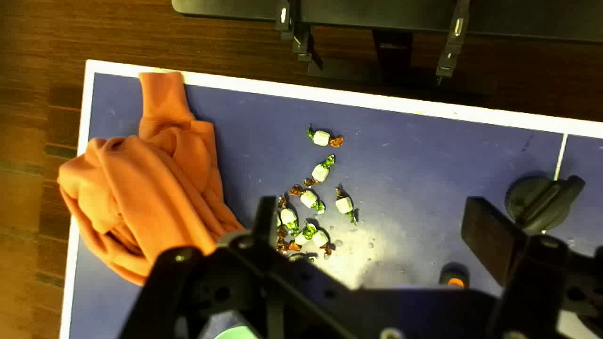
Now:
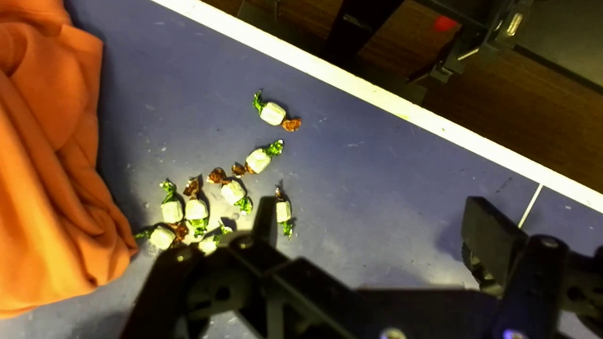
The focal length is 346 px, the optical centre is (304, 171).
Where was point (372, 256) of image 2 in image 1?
[426, 226]
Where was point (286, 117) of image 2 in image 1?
[331, 138]
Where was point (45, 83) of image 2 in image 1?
[188, 156]
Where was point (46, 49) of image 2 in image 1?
[186, 137]
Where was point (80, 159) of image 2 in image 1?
[214, 196]
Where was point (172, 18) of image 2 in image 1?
[247, 97]
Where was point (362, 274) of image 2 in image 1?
[422, 242]
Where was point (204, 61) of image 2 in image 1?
[271, 117]
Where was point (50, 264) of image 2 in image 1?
hidden
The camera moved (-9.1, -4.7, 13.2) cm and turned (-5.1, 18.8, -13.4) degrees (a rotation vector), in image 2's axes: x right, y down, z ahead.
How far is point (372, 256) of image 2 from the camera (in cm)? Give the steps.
Same point in image 1: (426, 226)
Lens distortion: small
Without the rotation = (426, 226) rotated by (5.1, -18.8, 13.4) degrees = (297, 205)
Parallax in x = 297 - 372 = -75 px
Pixels from centre = 297 - 304 = -7 px
Depth = (focal length * move right - pixels from centre * move ahead) / parallax = (346 * (-9.1) - (-7) * 13.2) / (-75) = (-3148.6 - (-92.4)) / (-75) = -3056.2 / (-75) = 40.7 cm
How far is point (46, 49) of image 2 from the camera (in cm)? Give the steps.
Same point in image 1: (186, 137)
Lens distortion: small
Without the rotation = (186, 137) rotated by (5.1, -18.8, 13.4) degrees = (53, 49)
Parallax in x = 53 - 46 = 7 px, too small to triangulate
Depth by eye ≈ 31.2 cm
